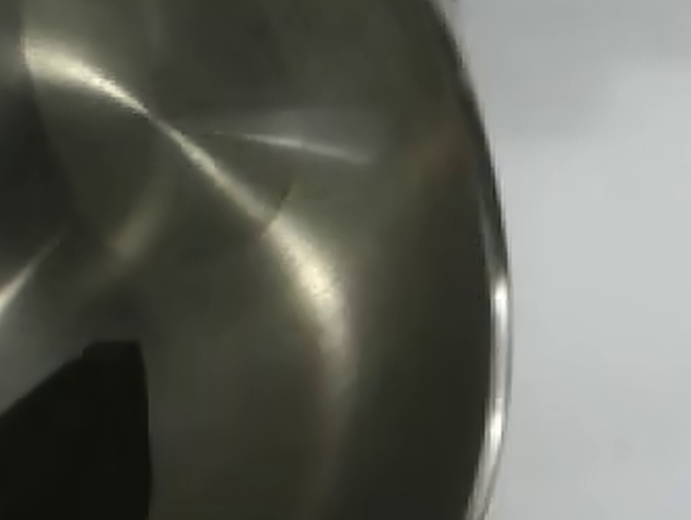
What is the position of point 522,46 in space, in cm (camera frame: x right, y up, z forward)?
(3.7, 4.5, 21.7)

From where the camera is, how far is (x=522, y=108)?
0.726ft

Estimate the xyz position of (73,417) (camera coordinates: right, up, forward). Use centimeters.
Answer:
(-2.5, -1.4, 10.3)

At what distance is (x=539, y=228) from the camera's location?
0.750 ft

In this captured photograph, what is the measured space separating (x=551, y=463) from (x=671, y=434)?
0.092ft

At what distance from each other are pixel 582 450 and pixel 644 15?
0.10m

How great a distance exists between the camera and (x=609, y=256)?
22.6 cm

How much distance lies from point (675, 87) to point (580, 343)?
0.198 feet

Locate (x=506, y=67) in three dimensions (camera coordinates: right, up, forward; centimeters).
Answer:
(3.4, 4.1, 22.0)

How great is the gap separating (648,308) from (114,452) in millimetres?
144

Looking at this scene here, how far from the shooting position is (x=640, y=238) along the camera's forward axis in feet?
0.73

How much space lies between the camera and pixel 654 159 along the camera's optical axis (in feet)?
0.71

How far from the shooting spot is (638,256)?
0.733 ft

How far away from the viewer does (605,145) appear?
21.8cm

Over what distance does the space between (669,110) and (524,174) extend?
0.110 feet

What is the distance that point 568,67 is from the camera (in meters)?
0.22

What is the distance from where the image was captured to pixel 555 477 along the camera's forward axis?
24.6cm
